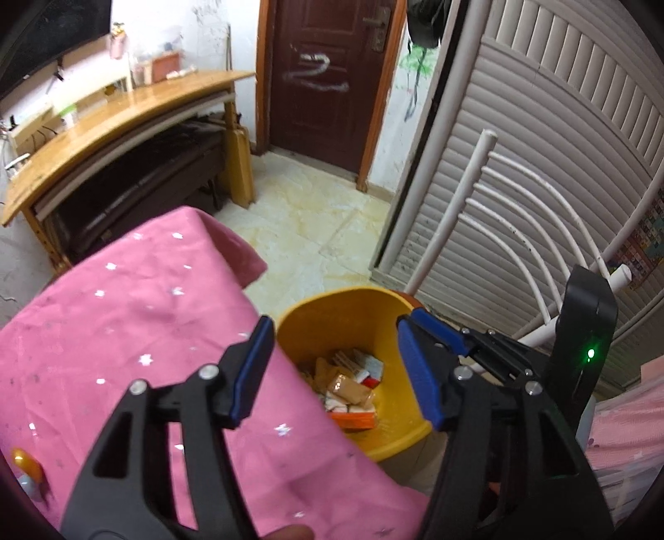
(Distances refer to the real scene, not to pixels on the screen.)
**Question:** Pixel (521, 191) is how far from pixel (501, 374)?
**Answer:** 34.8 cm

**Question:** Pixel (530, 166) is how far from pixel (339, 362)?
**Answer:** 71.2 cm

**Question:** Pixel (368, 433) is how far from pixel (508, 321)?
**Answer:** 86.4 cm

**Question:** depth from camera for pixel (501, 374)
**Answer:** 14.8 cm

**Question:** does pixel (339, 362) exceed 110 cm in distance from the camera
(yes/no)
**Answer:** no

**Question:** Where along the depth axis is pixel (530, 166), counting from the camera?
**Answer:** 52.1 cm

**Question:** the depth at pixel (508, 321)?
**Answer:** 90.5 cm

**Question:** Please compare pixel (386, 81) and pixel (368, 433) and say which is nearer to the camera.
**Answer:** pixel (368, 433)

